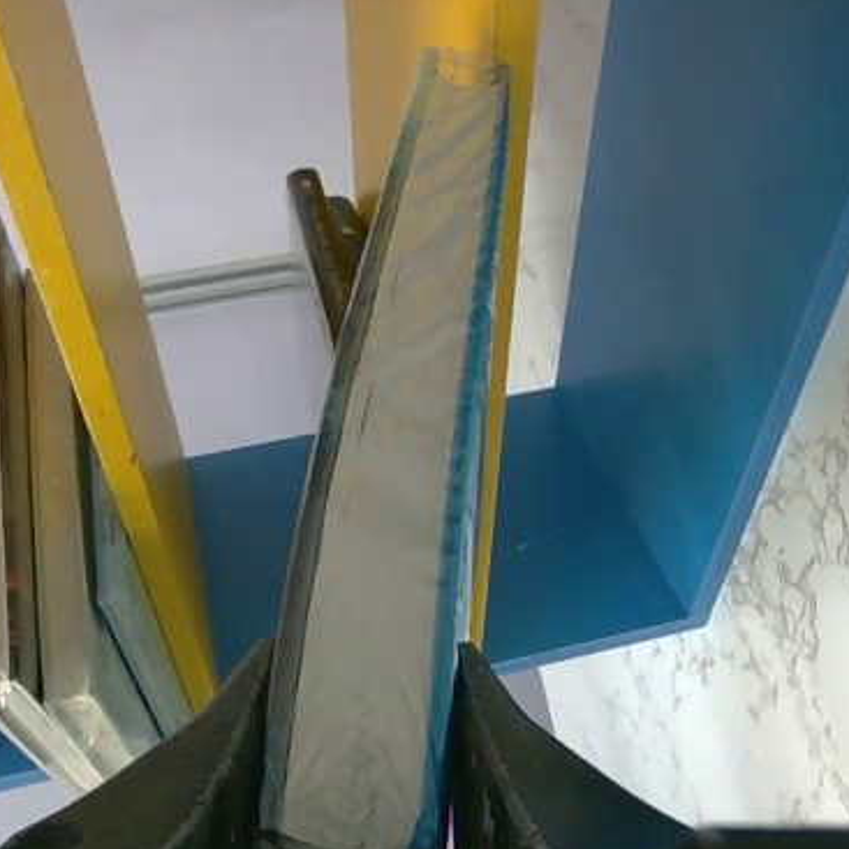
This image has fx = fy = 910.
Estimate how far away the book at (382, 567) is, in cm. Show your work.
Actual span ≈ 2.5 cm
Endpoints: (293, 558), (470, 577)
Span in pixels = √((470 − 293)² + (577 − 558)²) = 178 px
Depth = focal length × actual span / span in pixels = 910 × 2.5 / 178 = 12.8 cm
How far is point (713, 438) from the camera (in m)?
0.426
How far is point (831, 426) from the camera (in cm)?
35.3
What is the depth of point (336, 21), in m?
0.677
